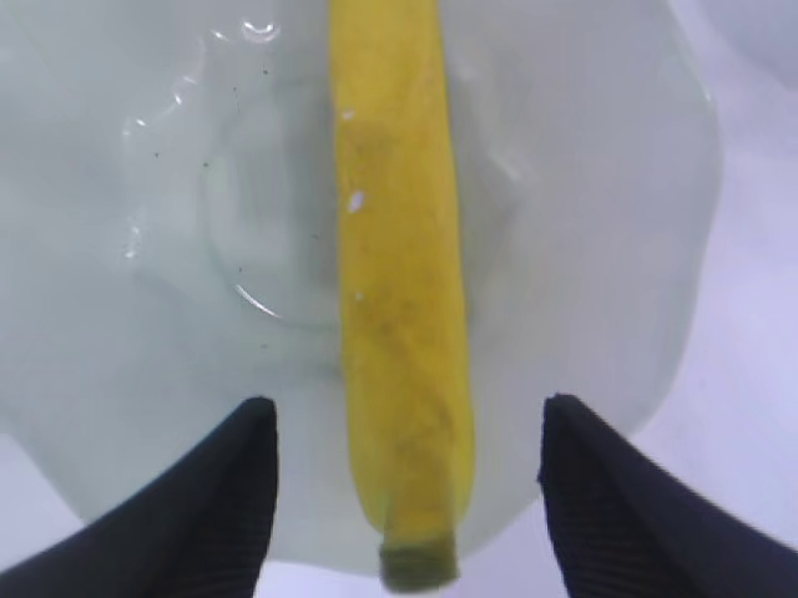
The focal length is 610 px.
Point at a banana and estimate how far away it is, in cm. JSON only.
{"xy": [403, 302], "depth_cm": 17.3}
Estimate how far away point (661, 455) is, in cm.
22.3
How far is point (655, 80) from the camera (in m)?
0.237
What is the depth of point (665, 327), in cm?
22.8
